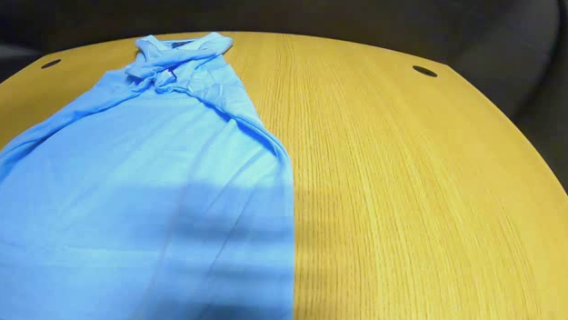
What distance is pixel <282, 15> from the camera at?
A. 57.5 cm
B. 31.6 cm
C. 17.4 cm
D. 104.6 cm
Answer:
A.
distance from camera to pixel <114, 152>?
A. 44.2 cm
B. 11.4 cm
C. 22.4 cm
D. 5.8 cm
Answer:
C.
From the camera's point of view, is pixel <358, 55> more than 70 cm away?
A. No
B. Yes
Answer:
A.
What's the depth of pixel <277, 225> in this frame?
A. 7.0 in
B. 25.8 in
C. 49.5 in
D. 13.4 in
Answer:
A.
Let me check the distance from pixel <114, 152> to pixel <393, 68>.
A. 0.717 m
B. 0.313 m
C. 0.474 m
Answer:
C.
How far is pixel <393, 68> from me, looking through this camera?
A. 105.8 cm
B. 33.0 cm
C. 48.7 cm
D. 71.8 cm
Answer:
C.
